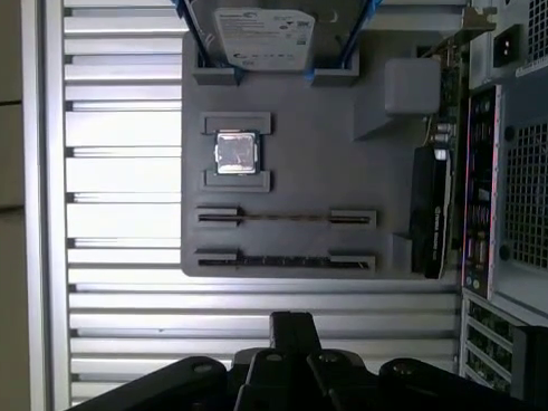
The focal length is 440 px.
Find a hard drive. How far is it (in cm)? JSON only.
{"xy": [277, 27], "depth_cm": 26.7}
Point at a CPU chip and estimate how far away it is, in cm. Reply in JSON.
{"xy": [236, 152], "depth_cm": 35.5}
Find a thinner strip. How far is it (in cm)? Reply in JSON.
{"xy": [282, 218], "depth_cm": 36.7}
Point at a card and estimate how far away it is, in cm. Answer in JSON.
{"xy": [430, 213], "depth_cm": 30.1}
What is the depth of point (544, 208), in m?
0.261
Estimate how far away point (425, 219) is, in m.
0.307
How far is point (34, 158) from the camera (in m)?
0.373
